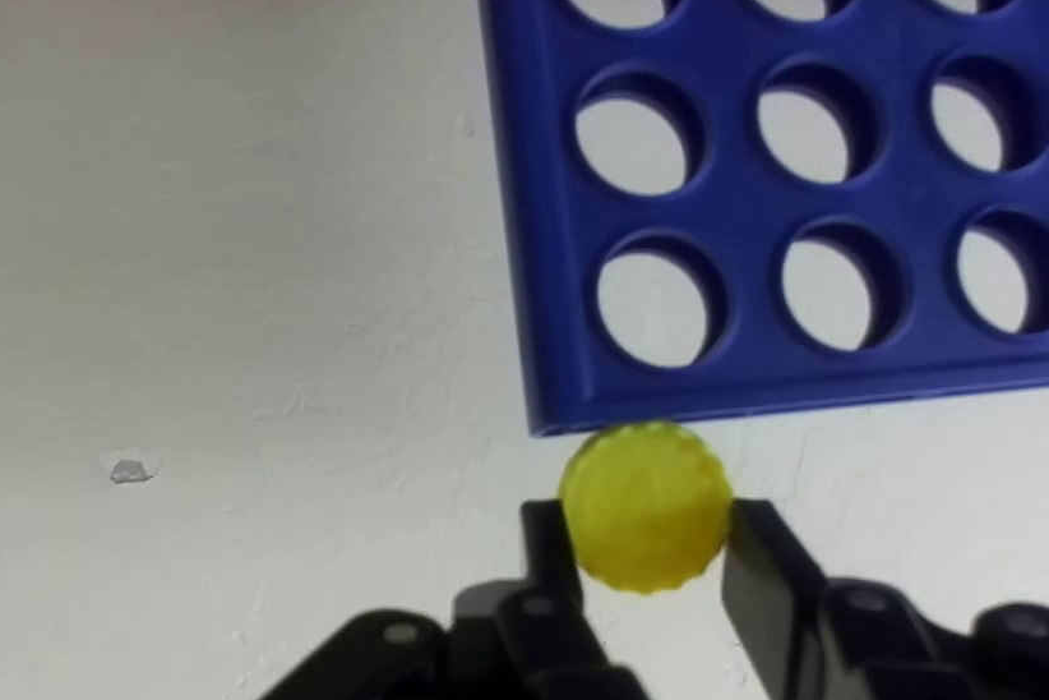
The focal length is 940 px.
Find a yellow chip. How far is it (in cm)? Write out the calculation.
Location: (645, 489)
Opposite edges: (626, 426), (671, 588)
Apparent size = sqrt((671 - 626)^2 + (588 - 426)^2) = 168 px
Real size ≈ 3.0 cm
Depth = focal length * real size / apparent size = 940 * 3.0 / 168 = 16.8 cm
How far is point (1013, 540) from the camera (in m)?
0.43
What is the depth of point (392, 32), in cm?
38.5
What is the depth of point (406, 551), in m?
0.36
